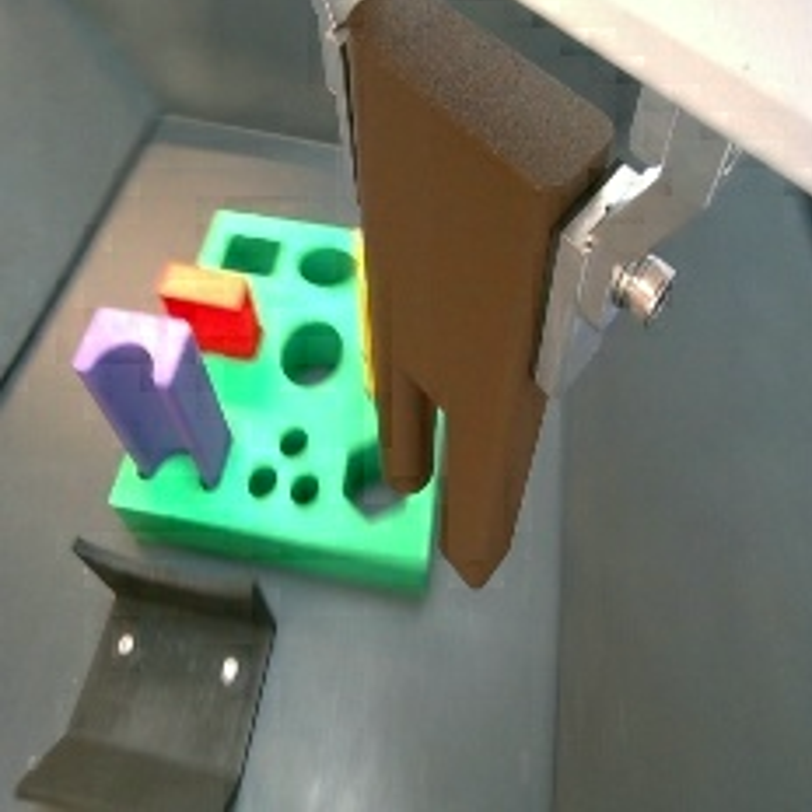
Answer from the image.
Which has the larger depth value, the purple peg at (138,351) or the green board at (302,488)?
I think the green board.

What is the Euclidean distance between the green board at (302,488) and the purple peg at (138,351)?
Looks like 13.5 cm.

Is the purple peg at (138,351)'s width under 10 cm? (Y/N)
Y

